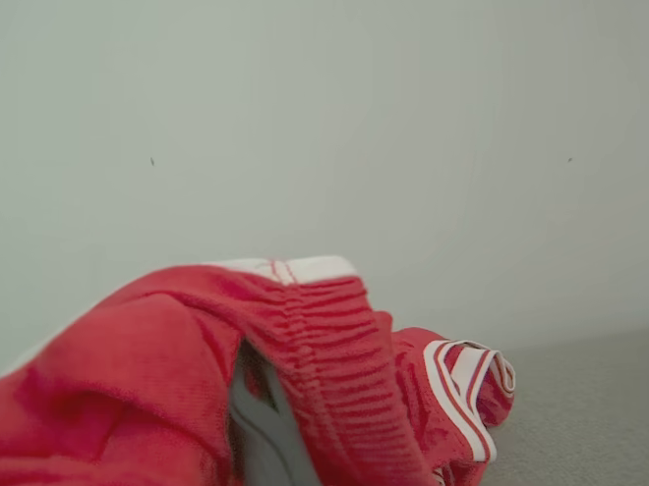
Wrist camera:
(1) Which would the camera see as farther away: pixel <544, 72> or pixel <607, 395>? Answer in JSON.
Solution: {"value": "pixel <544, 72>"}
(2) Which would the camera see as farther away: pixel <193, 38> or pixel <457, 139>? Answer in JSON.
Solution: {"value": "pixel <457, 139>"}
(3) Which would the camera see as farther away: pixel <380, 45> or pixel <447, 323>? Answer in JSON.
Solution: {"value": "pixel <447, 323>"}
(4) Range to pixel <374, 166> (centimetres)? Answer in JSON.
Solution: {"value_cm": 63.9}
